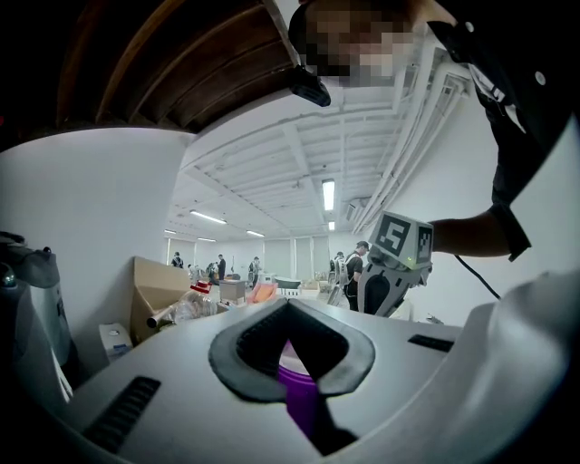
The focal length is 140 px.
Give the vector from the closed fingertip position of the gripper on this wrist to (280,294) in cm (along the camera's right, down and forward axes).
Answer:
(-16.3, 155.8, 321.0)

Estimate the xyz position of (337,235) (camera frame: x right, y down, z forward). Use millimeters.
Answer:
(1840, 127, 4729)

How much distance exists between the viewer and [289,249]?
513.0 cm

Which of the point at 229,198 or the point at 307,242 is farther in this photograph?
the point at 307,242

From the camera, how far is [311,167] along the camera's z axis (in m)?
2.069

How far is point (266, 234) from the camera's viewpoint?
192.74 inches

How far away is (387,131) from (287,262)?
471.1 centimetres

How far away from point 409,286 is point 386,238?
81mm

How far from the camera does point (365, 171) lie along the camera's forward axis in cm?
208.5

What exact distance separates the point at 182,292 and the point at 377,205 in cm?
350.1

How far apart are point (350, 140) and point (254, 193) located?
213.1cm

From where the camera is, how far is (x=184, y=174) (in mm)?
1715

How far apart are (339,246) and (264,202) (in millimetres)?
3028

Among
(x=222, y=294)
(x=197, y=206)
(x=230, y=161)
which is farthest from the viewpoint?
(x=222, y=294)

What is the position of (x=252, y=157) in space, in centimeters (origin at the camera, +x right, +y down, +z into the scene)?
(-49.9, -109.2, 181.8)

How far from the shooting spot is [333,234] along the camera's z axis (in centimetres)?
478.4

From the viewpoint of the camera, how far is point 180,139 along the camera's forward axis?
107.7cm

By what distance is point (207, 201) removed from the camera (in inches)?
114.12

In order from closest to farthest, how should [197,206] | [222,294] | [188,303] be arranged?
[188,303]
[197,206]
[222,294]

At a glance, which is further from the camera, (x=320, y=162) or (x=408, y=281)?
(x=320, y=162)

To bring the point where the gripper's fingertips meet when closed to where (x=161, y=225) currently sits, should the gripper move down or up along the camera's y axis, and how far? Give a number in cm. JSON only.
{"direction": "up", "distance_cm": 11.1}

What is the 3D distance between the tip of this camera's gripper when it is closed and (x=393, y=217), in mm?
179

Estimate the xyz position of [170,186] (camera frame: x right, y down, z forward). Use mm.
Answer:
(-1122, -442, 1052)

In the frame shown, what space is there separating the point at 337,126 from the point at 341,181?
3.148 ft

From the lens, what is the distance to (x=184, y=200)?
289.5 centimetres

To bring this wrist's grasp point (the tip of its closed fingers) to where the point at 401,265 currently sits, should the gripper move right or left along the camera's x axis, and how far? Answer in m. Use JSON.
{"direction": "right", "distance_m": 0.166}

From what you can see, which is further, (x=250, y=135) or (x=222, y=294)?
(x=222, y=294)
